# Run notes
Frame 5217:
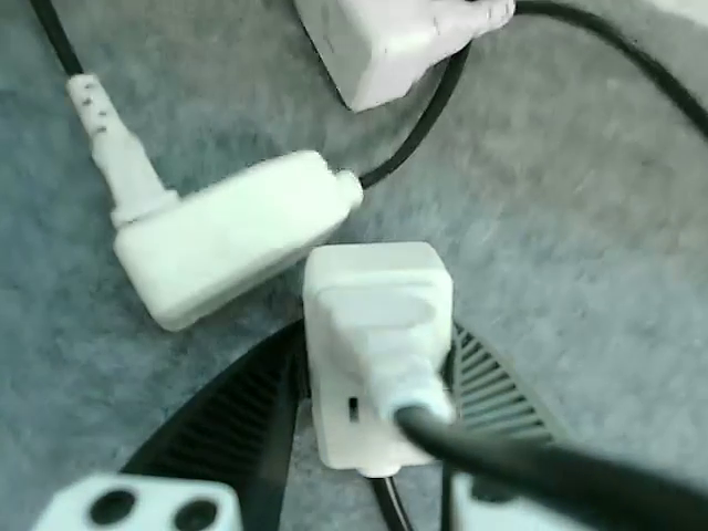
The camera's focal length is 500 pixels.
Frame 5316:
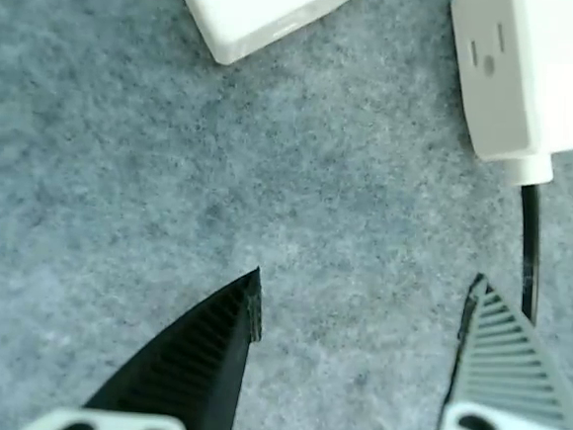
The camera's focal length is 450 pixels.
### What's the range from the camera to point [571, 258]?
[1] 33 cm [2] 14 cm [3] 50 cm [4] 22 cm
[2] 14 cm

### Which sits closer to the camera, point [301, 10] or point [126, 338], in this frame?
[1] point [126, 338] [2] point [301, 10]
[2] point [301, 10]

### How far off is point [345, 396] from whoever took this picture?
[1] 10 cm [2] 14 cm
[2] 14 cm

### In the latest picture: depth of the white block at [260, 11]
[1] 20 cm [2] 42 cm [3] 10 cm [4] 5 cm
[3] 10 cm

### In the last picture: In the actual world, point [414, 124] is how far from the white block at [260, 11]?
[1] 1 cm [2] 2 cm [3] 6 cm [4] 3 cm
[3] 6 cm

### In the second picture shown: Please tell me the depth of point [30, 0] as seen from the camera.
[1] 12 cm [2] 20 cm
[1] 12 cm

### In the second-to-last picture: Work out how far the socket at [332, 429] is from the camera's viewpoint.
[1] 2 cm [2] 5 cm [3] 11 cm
[3] 11 cm

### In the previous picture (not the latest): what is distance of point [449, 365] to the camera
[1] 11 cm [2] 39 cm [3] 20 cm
[1] 11 cm

